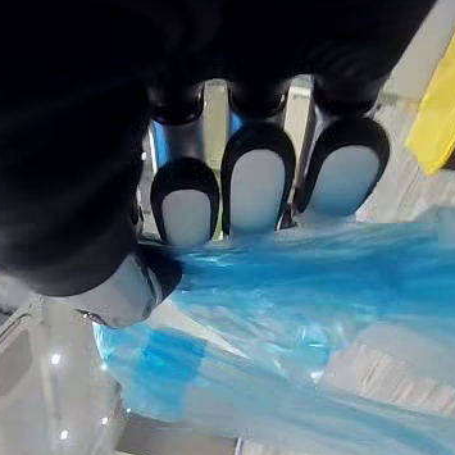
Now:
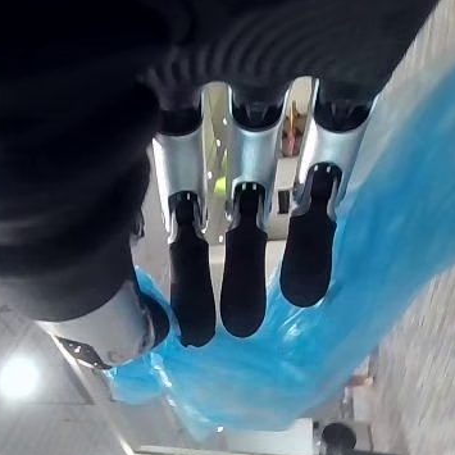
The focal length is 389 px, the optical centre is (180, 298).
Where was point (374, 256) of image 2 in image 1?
moved
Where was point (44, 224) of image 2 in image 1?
on the gripper
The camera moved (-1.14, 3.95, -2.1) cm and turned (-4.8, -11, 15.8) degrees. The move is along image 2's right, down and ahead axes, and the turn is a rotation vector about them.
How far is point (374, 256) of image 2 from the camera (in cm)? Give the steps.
Match in image 1: it moved, so can't triangulate
Depth by eye ≈ 11.0 cm
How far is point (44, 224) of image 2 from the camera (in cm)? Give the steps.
Match in image 1: it moves with the camera, so can't triangulate
Depth by eye ≈ 6.1 cm
